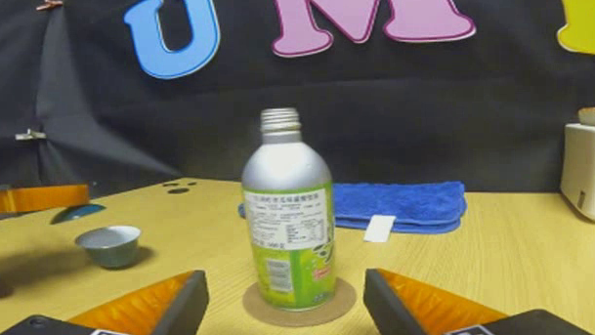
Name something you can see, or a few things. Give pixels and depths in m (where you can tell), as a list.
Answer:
- teacup [110,243]
- folded blue towel [403,205]: 0.406 m
- round coaster [300,316]: 0.227 m
- water bottle [287,220]

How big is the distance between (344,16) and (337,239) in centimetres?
39.4

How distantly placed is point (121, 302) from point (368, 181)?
50.5 cm

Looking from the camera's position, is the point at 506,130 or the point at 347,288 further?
the point at 506,130

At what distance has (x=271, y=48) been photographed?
0.531 m

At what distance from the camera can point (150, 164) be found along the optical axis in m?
0.776

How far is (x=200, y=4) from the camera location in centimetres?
54.2

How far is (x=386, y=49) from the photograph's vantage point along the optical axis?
454 mm

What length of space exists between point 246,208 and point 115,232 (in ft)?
0.817

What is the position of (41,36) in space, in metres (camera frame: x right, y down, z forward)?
(-0.831, -0.487, 0.673)

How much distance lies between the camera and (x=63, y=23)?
2.269ft

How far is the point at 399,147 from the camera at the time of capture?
20.26 inches

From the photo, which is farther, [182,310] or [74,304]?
[74,304]

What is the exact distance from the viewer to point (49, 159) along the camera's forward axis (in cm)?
79.6

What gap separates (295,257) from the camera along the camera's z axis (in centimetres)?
20.6

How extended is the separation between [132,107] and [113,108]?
86 mm

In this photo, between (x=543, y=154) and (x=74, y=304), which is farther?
(x=543, y=154)

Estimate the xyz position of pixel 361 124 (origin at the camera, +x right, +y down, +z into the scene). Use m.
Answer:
(0.110, -0.084, 0.526)
